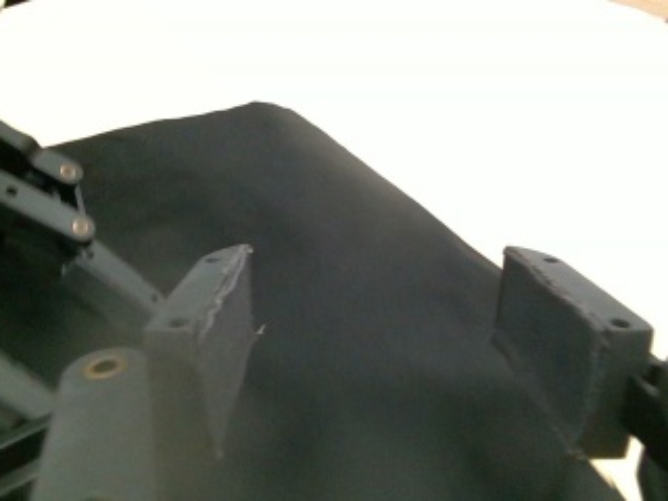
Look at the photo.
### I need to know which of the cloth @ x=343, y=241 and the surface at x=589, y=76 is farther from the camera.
surface at x=589, y=76

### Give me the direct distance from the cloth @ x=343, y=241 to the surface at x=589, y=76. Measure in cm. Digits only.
22.8

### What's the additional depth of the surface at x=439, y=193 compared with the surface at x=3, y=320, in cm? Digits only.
6.8

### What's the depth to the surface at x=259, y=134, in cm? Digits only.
27.0

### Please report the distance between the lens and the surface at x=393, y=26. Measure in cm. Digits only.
36.1

